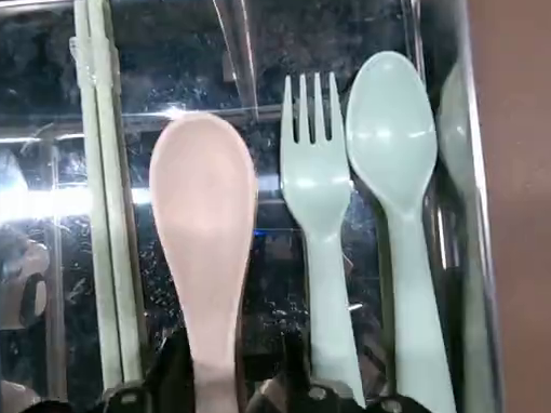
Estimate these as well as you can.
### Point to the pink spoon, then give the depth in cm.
(x=201, y=208), 14.0 centimeters

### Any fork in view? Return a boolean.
true

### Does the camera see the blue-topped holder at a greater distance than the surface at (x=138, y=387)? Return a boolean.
I don't see a blue-topped holder.

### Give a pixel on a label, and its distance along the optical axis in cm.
There isn't a label in this view.

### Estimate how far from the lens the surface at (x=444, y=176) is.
~15.6 centimeters

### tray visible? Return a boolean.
true

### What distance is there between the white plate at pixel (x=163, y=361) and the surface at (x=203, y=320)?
I don't see a white plate.

